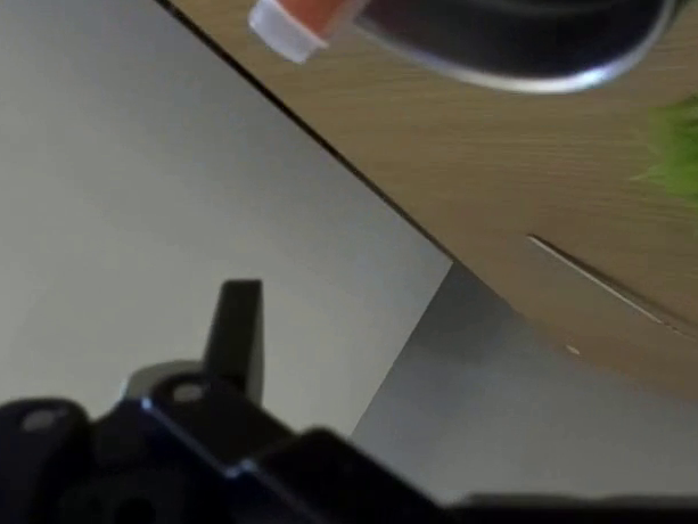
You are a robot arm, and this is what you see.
Question: Is pixel (90,441) less than 6.8 cm out from the lens?
[a] No [b] Yes
Answer: [a] No

Question: What's the z-distance of pixel (500,112) from the camera?
[a] 84.3 cm [b] 44.3 cm
Answer: [b] 44.3 cm

Question: At what distance from the camera does pixel (26,461) appear?
[a] 2.4 cm [b] 10.0 cm [c] 1.1 cm [d] 4.9 cm
Answer: [b] 10.0 cm

Question: Pixel (103,128) vs pixel (342,78): is the first one nearer the camera?
[a] No [b] Yes
Answer: [a] No

Question: From the camera, how far is pixel (683,144)?
[a] 42.6 cm [b] 30.3 cm [c] 21.6 cm [d] 15.3 cm
Answer: [c] 21.6 cm

Question: what is distance of pixel (571,362) to the camera
[a] 146.8 cm [b] 84.2 cm
Answer: [b] 84.2 cm

